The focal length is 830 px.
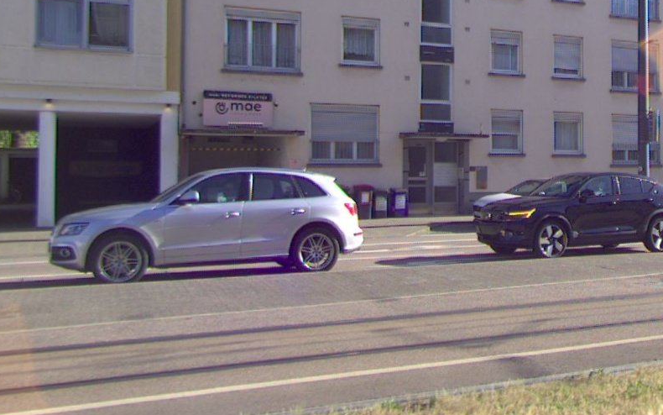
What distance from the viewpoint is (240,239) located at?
13.3 m

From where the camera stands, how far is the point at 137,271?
11414 mm

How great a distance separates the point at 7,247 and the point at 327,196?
6778 millimetres

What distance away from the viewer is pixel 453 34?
91.8ft

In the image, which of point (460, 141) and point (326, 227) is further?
point (460, 141)

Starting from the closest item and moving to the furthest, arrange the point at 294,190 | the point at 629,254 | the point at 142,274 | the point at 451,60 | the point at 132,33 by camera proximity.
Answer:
the point at 142,274
the point at 629,254
the point at 294,190
the point at 132,33
the point at 451,60

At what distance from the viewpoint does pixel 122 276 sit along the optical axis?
11031 millimetres

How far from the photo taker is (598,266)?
1101 cm

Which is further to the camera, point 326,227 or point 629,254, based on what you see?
point 326,227

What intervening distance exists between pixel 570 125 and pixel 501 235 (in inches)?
593

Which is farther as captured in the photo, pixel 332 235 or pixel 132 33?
pixel 132 33

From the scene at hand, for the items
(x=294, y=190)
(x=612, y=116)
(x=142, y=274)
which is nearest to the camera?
(x=142, y=274)

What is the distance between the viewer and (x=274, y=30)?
26.8 metres

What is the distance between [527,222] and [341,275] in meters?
5.33

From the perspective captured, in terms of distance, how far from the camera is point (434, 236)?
58.3ft

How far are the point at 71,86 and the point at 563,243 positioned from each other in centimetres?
1537

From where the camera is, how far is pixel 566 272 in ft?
35.0

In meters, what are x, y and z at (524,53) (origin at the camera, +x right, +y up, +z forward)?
(6.85, 5.26, 28.75)

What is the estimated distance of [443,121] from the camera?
2670 centimetres

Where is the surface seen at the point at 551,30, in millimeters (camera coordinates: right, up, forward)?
(7962, 6184, 29160)

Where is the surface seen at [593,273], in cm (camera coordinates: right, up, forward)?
(339, -86, 1045)

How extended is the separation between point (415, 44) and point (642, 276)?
1853cm

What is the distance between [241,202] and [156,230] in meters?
1.24
